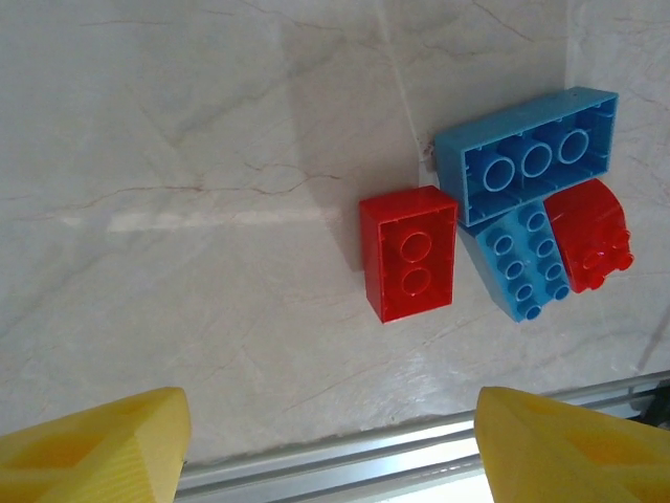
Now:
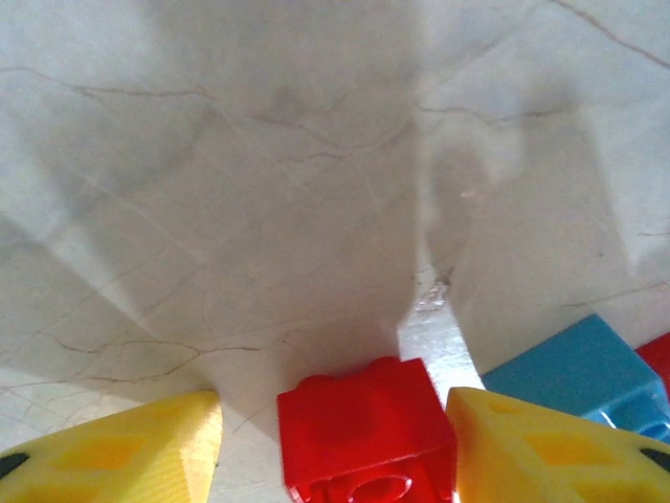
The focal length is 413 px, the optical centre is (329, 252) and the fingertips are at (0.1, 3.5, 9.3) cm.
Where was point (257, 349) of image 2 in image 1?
[338, 178]
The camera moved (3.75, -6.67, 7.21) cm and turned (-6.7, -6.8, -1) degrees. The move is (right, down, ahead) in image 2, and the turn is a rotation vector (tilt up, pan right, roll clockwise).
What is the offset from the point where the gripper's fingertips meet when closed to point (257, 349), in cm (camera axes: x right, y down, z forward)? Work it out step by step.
Match in image 1: (338, 178)
Lens distortion: small
Without the rotation = (338, 178) rotated by (6.7, 6.8, 1) degrees = (390, 126)
Parallax in y = 126 - 349 = -223 px
Pixels from centre = 126 - 252 = -126 px
Depth = (focal length * move down - pixels from centre * move ahead) / parallax = (413 * (-6.67) - (-126) * 7.21) / (-223) = (-2754.71 - (-908.46)) / (-223) = -1846.25 / (-223) = 8.3 cm
Right of the camera = (x - centre x) * depth / focal length = (257 - 329) * 8.3 / 413 = -1.4 cm
Down from the camera = (y - centre y) * depth / focal length = (349 - 252) * 8.3 / 413 = 1.9 cm
Offset = (right, down, depth) - fingertips = (-1.4, 1.9, 8.3) - (0.1, 3.5, 9.3) = (-1.5, -1.6, -1.0) cm
Between the fingers? no
